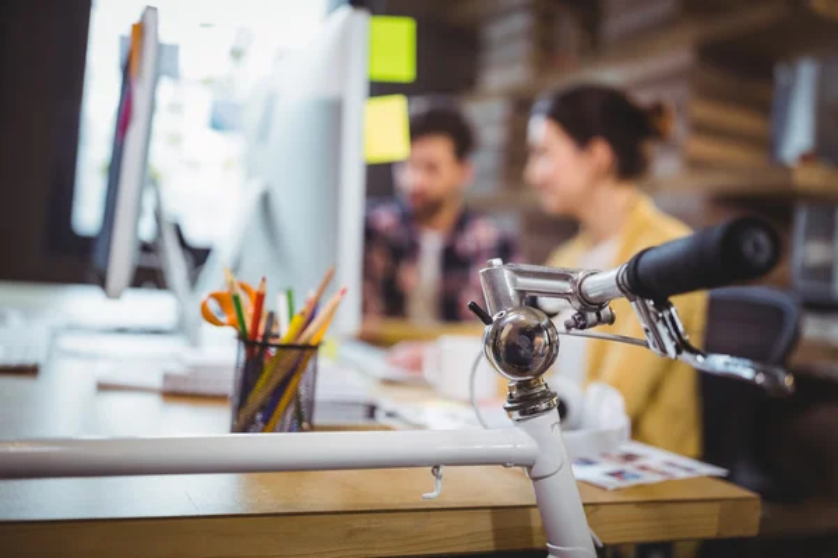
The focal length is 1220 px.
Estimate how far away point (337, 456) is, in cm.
96.6
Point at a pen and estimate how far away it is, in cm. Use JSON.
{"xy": [289, 362], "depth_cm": 123.7}
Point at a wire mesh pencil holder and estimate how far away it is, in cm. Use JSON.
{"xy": [274, 388], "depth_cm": 123.8}
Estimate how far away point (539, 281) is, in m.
1.03
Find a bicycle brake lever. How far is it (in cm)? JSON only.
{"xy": [708, 363], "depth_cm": 98.8}
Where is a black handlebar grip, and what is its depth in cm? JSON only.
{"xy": [704, 260], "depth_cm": 89.9}
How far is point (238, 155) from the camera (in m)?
1.94
